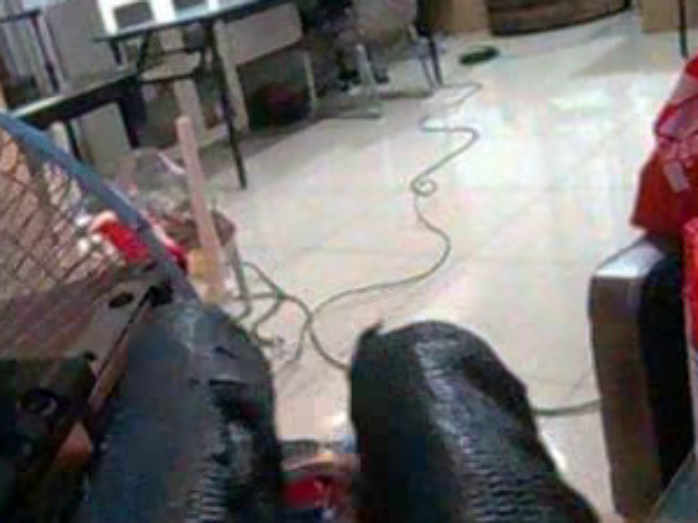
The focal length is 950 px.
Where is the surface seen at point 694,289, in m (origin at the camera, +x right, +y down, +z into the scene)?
(0.152, 0.013, 0.441)

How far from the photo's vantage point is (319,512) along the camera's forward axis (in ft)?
0.263

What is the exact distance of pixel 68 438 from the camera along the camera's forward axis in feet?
0.445

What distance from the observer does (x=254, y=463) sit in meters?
0.072

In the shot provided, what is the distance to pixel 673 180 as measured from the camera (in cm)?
107.1

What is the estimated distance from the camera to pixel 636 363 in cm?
108.4

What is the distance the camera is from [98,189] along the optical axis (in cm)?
42.1

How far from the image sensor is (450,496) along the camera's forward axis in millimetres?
69

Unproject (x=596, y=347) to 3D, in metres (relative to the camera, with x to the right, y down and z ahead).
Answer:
(0.281, 0.102, 1.127)

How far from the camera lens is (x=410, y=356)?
8.6 centimetres

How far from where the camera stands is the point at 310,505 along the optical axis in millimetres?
81
